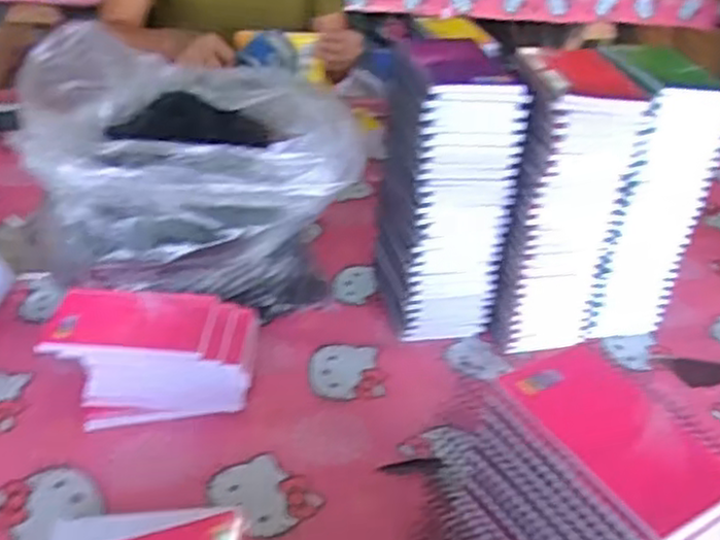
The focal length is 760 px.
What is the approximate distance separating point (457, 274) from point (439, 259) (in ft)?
0.106

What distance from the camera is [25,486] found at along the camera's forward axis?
60.3 centimetres

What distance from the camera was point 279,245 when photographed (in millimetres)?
781

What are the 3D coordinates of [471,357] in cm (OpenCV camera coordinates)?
(11.4, 8.9, 77.1)

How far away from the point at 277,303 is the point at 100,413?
0.205 metres

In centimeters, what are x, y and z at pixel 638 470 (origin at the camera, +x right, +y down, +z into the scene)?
(15.2, 11.0, 40.8)

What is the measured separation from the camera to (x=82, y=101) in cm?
77.8

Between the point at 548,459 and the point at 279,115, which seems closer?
the point at 548,459

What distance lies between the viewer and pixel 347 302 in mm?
832

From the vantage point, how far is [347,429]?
67.8 centimetres

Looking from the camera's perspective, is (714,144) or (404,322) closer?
(714,144)

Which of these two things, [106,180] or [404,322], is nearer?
[106,180]

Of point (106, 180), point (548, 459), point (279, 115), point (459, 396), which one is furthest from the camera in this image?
point (279, 115)

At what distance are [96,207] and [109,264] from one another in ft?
0.169

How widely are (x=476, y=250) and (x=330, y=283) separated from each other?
19.1cm

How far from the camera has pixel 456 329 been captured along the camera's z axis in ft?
2.627

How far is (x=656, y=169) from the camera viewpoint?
2.288 ft

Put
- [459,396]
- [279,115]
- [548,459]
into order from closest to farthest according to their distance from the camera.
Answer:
[548,459] < [459,396] < [279,115]

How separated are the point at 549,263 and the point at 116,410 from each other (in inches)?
16.29

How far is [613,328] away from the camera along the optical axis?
2.669ft

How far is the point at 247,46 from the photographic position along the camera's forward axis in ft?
3.842

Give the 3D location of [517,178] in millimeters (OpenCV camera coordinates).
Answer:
(145, -84, 694)

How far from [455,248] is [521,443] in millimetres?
331
